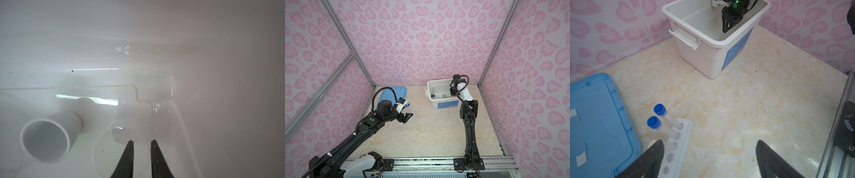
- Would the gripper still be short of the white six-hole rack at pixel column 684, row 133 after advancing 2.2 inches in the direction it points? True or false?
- true
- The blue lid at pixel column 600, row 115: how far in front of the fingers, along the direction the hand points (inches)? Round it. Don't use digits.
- seven inches
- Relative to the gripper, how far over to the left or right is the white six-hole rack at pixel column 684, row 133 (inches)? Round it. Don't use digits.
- left: two inches
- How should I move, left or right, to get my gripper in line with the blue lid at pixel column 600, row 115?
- left
